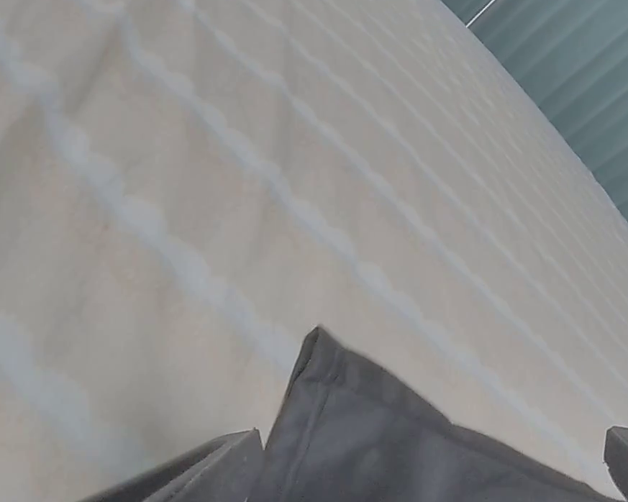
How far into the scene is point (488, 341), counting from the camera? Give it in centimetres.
26.0
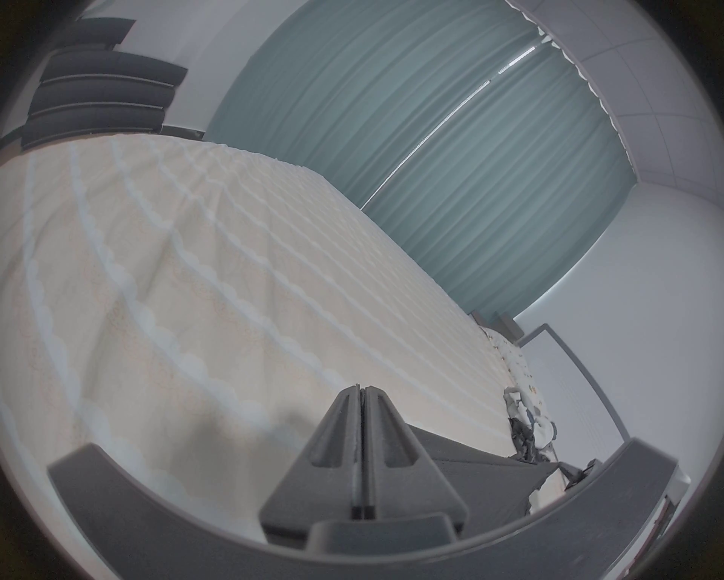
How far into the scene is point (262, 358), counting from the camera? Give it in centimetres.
15.8
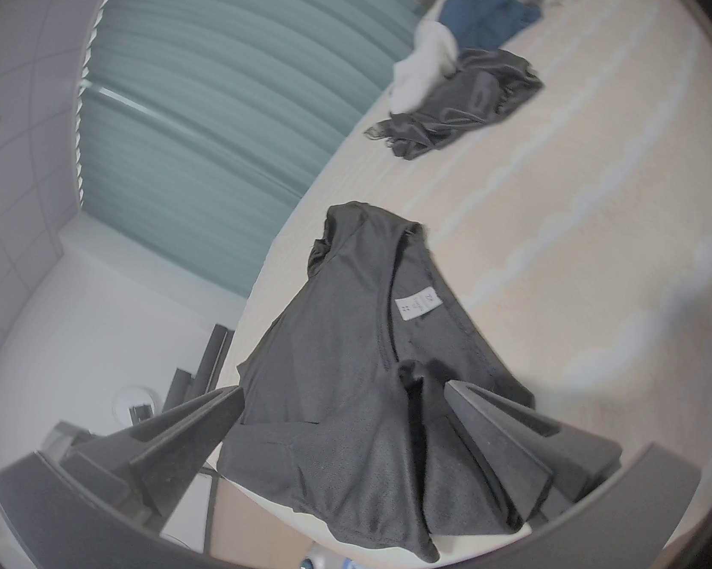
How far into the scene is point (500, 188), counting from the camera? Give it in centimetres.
15.3
